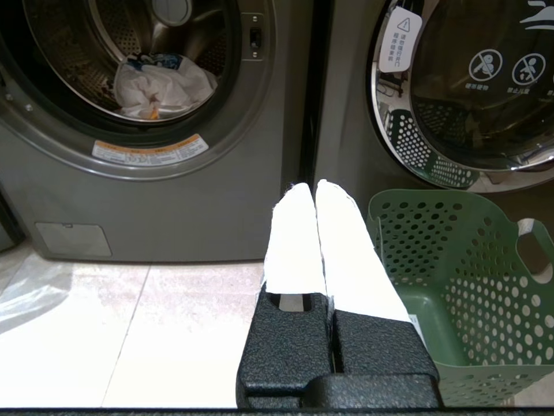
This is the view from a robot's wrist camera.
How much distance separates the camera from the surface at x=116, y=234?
Somewhere near 89.8 centimetres.
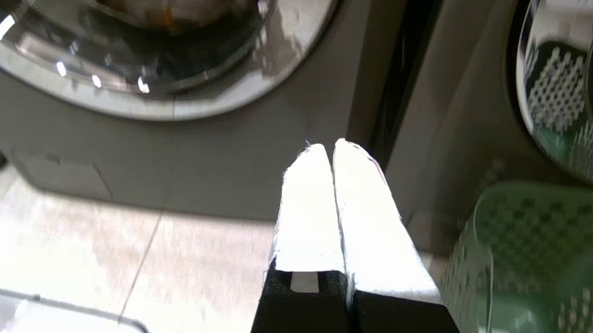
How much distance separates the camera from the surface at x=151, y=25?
Somewhere near 51.4 centimetres.
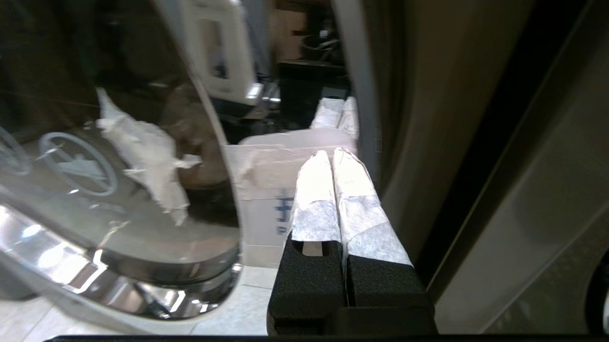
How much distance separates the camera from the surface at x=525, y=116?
Somewhere near 19.6 centimetres.
